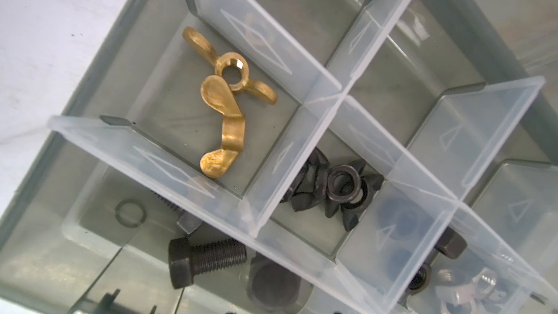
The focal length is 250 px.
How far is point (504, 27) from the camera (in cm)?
16.9
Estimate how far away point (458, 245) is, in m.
0.16
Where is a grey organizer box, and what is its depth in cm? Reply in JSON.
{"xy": [83, 269], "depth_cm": 11.5}
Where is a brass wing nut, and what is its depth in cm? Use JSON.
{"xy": [218, 92], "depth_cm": 12.2}
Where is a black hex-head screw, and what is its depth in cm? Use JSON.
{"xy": [191, 261], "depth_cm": 12.9}
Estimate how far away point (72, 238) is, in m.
0.13
